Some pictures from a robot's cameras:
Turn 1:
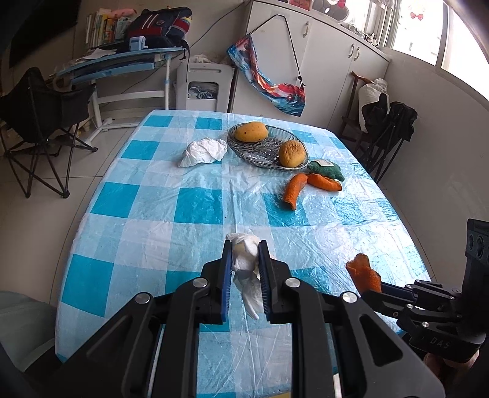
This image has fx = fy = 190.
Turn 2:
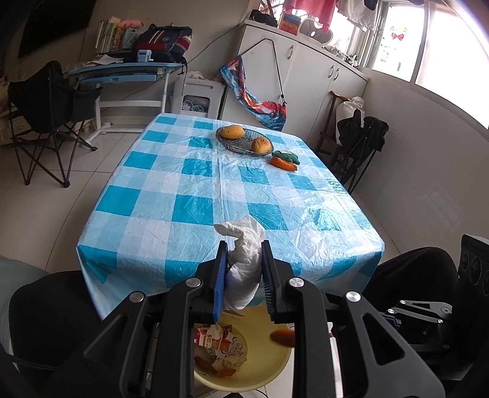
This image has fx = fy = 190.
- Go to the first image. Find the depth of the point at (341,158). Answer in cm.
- 37.2 centimetres.
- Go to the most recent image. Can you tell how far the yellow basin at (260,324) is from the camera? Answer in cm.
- 38.3 centimetres.
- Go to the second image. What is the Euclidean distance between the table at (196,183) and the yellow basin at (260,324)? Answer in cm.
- 36.1 centimetres.
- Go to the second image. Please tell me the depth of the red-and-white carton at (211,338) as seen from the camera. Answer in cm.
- 35.0 centimetres.
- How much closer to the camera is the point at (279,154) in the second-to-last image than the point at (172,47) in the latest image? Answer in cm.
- 47.4 centimetres.
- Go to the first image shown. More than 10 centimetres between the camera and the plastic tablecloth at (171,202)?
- Yes.
